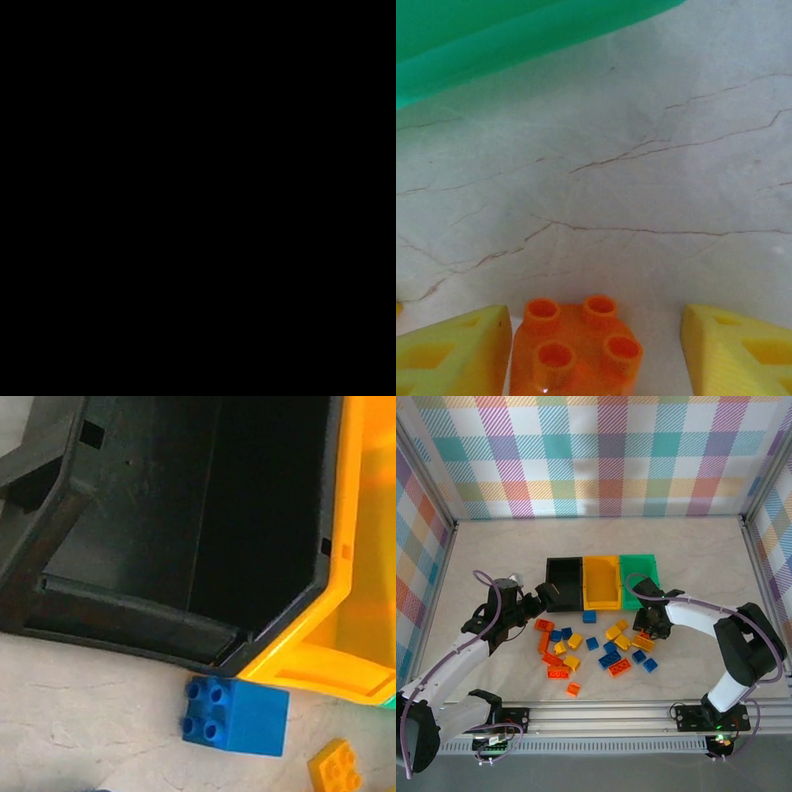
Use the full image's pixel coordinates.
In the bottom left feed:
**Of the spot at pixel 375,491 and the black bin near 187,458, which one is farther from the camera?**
The spot at pixel 375,491

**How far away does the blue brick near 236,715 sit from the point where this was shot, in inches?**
Around 10 in

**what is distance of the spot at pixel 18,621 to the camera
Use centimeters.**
Around 18 cm

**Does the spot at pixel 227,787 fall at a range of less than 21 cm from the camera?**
Nope

